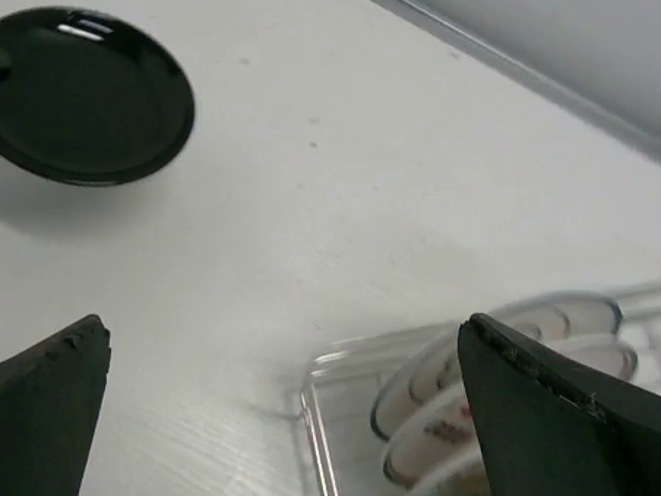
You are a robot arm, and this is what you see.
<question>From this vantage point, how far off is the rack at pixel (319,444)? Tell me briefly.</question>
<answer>In camera coordinates, the rack at pixel (319,444) has a depth of 432 millimetres.</answer>
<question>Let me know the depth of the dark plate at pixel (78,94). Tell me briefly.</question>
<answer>Looking through the camera, the dark plate at pixel (78,94) is about 388 millimetres away.</answer>
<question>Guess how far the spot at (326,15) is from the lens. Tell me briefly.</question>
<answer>The z-distance from the camera to the spot at (326,15) is 597 millimetres.</answer>
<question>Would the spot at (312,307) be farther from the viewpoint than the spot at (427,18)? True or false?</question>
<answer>false</answer>
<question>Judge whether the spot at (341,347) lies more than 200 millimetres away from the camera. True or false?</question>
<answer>true</answer>
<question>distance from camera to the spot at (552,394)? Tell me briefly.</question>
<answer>The z-distance from the camera to the spot at (552,394) is 99 millimetres.</answer>
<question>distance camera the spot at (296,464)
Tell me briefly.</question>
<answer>The depth of the spot at (296,464) is 422 millimetres.</answer>
